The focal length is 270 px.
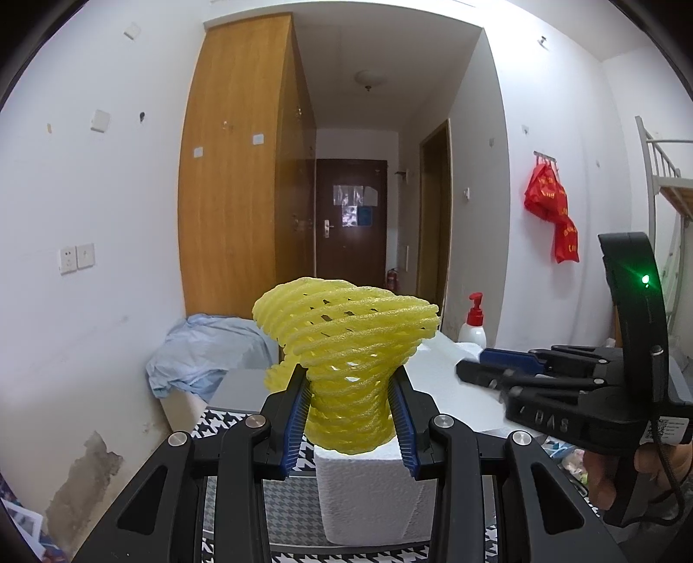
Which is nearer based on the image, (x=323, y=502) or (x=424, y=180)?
(x=323, y=502)

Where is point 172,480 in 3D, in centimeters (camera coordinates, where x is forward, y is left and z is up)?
(4.5, 4.5, -4.6)

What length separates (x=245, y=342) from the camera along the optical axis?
118.7cm

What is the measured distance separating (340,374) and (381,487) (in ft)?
0.390

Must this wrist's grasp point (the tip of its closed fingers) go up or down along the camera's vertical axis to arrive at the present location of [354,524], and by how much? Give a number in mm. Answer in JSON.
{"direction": "down", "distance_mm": 154}

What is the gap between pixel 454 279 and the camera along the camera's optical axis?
199.4 centimetres

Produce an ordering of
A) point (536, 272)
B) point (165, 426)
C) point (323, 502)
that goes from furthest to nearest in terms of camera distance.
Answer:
point (536, 272) > point (165, 426) > point (323, 502)

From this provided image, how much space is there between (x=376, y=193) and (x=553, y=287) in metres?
2.889

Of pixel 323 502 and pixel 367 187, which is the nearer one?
pixel 323 502

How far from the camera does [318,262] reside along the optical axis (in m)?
3.876

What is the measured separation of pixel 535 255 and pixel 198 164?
1.997 metres

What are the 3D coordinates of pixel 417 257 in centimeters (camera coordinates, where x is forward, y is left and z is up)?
(292.6, -77.6, 49.5)

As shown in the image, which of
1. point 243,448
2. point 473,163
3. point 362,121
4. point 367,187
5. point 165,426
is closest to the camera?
point 243,448

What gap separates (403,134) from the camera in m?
3.129

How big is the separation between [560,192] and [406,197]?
90.73 inches

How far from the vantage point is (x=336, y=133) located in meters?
3.382

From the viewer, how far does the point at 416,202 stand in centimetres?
284.5

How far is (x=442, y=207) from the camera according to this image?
7.637 feet

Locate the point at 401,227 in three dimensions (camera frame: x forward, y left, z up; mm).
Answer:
(3568, -732, 1037)

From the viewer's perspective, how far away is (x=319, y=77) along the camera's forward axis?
6.202ft

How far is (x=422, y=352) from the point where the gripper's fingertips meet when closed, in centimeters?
11.7

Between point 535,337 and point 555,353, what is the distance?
5.422 ft

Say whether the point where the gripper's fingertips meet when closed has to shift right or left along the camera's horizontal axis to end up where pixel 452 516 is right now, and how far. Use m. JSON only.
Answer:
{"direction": "right", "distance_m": 0.022}

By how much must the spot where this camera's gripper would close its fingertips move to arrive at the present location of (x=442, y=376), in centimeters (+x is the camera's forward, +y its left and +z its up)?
(6.2, -7.3, -2.3)

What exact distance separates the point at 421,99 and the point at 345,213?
76.55 inches

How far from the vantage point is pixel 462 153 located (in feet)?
5.464
